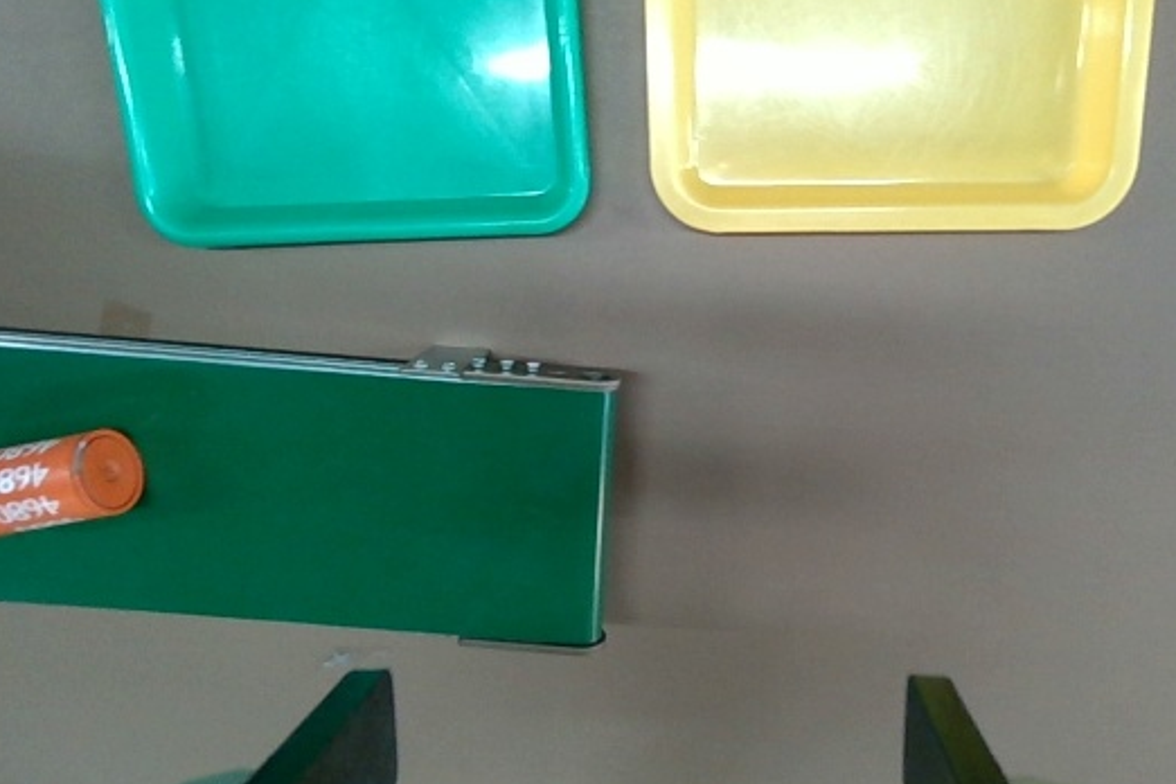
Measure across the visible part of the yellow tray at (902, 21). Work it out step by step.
Actual size: about 26.5 cm
Edge pixels: (647, 33), (1150, 33)
Apparent size = 1150 - 647 = 503 px
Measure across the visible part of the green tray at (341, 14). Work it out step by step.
Actual size: about 25.1 cm
Edge pixels: (110, 42), (578, 24)
Apparent size = sqrt((578 - 110)^2 + (42 - 24)^2) = 468 px
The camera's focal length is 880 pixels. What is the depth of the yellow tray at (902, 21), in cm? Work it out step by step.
Depth = focal length * actual size / apparent size = 880 * 26.5 / 503 = 46.4 cm
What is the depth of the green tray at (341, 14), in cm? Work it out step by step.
Depth = focal length * actual size / apparent size = 880 * 25.1 / 468 = 47.2 cm
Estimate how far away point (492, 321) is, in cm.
51.9
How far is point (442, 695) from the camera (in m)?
0.578
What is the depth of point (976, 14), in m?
0.477
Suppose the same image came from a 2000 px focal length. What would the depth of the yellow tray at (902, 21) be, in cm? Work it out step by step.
Depth = focal length * actual size / apparent size = 2000 * 26.5 / 503 = 105.4 cm
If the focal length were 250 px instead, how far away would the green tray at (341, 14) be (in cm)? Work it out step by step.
Depth = focal length * actual size / apparent size = 250 * 25.1 / 468 = 13.4 cm
